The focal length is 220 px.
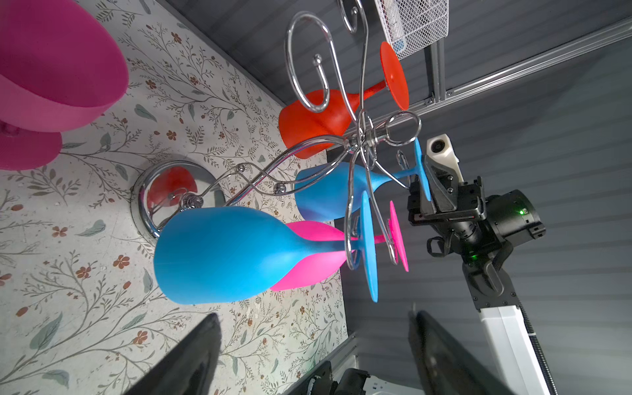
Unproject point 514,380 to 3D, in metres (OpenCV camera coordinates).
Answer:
(0.303, 0.261, 0.337)

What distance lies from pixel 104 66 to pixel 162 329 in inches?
12.05

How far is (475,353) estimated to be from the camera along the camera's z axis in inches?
25.18

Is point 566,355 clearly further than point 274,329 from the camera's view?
Yes

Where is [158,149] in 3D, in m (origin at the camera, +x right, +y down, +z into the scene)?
(-0.253, -0.072, 0.354)

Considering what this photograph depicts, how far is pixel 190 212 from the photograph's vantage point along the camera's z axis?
0.633ft

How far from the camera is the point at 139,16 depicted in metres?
0.37

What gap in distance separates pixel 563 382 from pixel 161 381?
2.950 feet

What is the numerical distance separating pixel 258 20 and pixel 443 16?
37.6 centimetres

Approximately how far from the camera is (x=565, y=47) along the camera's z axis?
0.64 metres

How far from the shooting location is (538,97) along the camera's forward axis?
2.190ft

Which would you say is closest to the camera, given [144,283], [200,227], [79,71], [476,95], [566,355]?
[200,227]

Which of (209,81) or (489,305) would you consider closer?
(489,305)

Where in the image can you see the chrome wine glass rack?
[140, 202]

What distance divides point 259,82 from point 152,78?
0.30 meters

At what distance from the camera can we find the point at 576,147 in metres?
0.60

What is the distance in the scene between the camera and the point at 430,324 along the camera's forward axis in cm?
8.2

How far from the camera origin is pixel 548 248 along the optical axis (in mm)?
599
